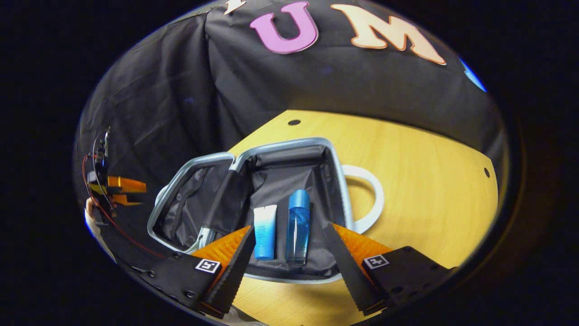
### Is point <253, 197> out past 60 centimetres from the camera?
no

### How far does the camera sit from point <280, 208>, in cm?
28.4 centimetres

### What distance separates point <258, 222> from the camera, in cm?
25.5 centimetres

